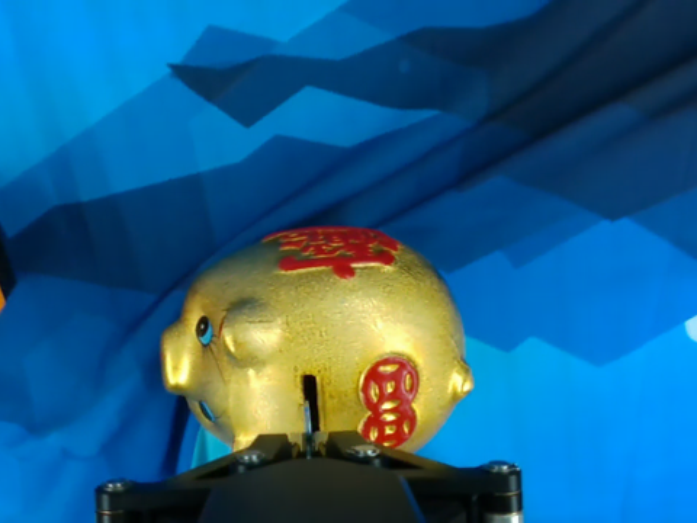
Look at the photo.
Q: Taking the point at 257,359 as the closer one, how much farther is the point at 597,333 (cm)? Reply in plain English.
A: Estimated 17.4 cm.
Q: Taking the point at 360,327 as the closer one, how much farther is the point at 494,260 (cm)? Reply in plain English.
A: Estimated 13.0 cm.
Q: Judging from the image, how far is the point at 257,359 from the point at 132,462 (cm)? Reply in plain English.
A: Approximately 18.1 cm.
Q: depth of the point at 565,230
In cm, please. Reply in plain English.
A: I'd estimate 43.9 cm.
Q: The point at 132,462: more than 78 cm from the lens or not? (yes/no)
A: No
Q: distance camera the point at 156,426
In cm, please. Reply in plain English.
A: Looks like 41.8 cm.
